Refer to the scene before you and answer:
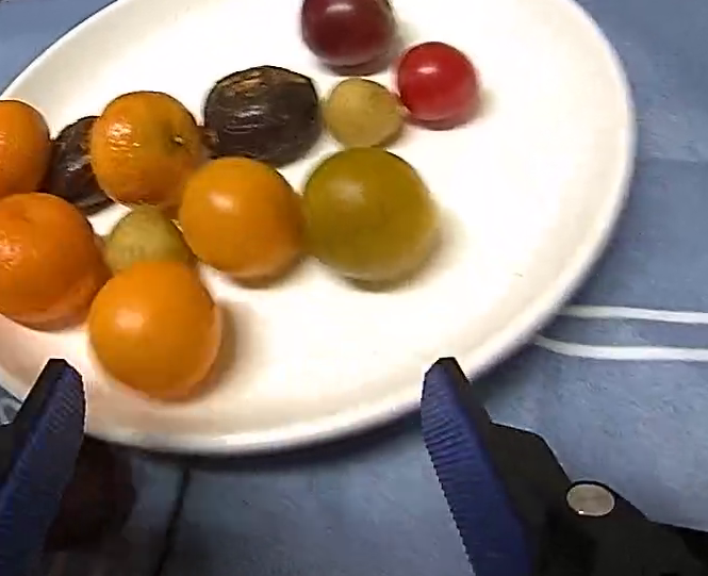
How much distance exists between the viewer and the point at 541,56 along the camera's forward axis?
228 mm

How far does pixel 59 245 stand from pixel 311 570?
0.121 metres

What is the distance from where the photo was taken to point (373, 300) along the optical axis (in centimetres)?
19.9

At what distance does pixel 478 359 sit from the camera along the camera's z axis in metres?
0.149

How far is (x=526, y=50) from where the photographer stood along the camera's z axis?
234mm

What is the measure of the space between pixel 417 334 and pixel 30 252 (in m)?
0.119

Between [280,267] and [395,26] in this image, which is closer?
[280,267]

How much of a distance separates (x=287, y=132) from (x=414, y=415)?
10.9cm

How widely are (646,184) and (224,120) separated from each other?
15.1 centimetres

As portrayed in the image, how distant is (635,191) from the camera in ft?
0.687

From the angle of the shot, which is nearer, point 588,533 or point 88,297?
point 588,533

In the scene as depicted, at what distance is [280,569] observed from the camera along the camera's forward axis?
15.8 cm

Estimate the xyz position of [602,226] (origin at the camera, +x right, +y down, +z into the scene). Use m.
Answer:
(0.065, -0.014, 0.163)

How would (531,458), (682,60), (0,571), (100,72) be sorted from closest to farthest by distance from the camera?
(0,571) → (531,458) → (682,60) → (100,72)

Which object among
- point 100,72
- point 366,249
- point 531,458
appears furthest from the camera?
point 100,72

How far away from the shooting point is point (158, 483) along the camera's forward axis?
0.580 feet

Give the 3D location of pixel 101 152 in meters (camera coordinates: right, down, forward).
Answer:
(-0.085, -0.045, 0.206)

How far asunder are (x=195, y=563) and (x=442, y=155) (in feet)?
0.511

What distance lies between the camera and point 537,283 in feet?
0.542

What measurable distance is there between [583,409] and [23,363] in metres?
0.159

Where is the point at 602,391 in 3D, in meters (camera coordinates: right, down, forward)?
(0.069, 0.030, 0.172)

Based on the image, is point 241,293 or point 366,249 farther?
point 241,293

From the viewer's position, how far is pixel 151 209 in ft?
0.671
